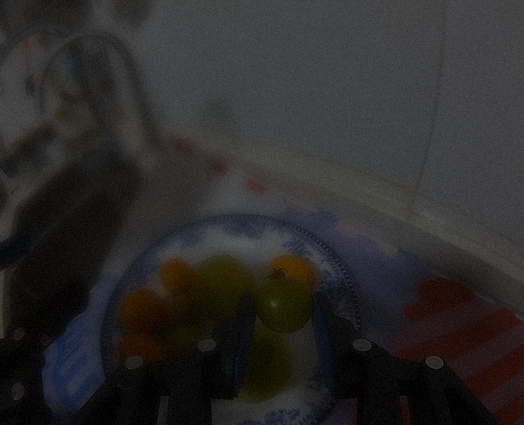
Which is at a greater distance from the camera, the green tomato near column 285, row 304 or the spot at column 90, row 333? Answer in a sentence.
The farther one is the spot at column 90, row 333.
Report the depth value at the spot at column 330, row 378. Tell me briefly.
Around 65 mm.
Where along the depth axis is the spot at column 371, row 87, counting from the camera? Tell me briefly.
Roughly 146 mm.
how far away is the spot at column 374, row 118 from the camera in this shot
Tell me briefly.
Approximately 160 mm.
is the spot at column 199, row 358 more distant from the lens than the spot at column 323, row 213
No
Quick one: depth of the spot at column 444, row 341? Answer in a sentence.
The spot at column 444, row 341 sits about 128 mm away.
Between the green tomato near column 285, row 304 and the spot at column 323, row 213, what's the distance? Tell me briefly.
Approximately 141 mm.
